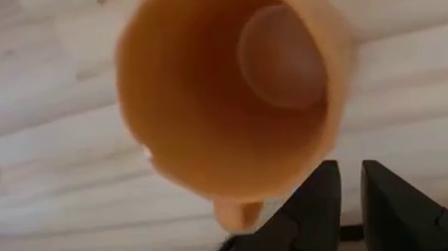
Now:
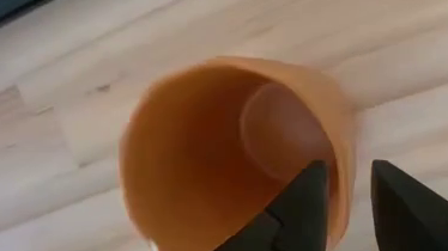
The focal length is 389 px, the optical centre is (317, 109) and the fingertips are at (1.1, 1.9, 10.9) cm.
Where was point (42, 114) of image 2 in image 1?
[40, 22]
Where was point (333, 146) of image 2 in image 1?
[330, 77]
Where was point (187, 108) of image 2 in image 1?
[187, 20]
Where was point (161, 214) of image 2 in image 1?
[158, 130]
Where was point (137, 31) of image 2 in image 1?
out of view
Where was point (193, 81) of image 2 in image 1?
out of view
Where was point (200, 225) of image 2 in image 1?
[197, 142]
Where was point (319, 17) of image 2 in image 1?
out of view
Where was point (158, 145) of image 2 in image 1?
[156, 55]
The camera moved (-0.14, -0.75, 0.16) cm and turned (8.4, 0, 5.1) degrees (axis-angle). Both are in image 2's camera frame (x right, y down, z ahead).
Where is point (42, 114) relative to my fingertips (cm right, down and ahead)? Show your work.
In image 1: (40, 22)
Lens distortion: small
Corrected for the turn = (40, 22) rotated by (-8.4, 0, -5.1) degrees = (41, 105)
Shift in y = 105 - 114 = -9 px, too small to triangulate
Depth by eye ≈ 27.7 cm
Right of the camera ≈ -19.8 cm
Down from the camera ≈ 0.3 cm
Offset = (right, down, depth) - fingertips = (-19.8, 0.3, 27.7) - (1.1, 1.9, 10.9) = (-20.9, -1.6, 16.8) cm
Would the fingertips close on that exact spot? no
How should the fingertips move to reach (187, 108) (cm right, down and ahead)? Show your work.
In image 1: (187, 20)
Lens distortion: small
Corrected for the turn = (187, 20) rotated by (-8.4, 0, -5.1) degrees = (185, 90)
Shift in y = 90 - 108 = -18 px
Pixels from centre = 90 - 109 = -19 px
Depth = (focal length · move down - pixels from centre · move ahead) / shift = (389 · (-0.75) - (-19) · 0.16) / (-18) = (-291.75 - (-3.04)) / (-18) = -288.71 / (-18) = 16.0 cm
Right of the camera = (x - centre x) · depth / focal length = (187 - 317) · 16.0 / 389 = -5.3 cm
Down from the camera = (y - centre y) · depth / focal length = (108 - 109) · 16.0 / 389 = 0.0 cm
Offset = (right, down, depth) - fingertips = (-5.3, 0.0, 16.0) - (1.1, 1.9, 10.9) = (-6.4, -1.9, 5.1) cm
Would the fingertips close on that exact spot? no
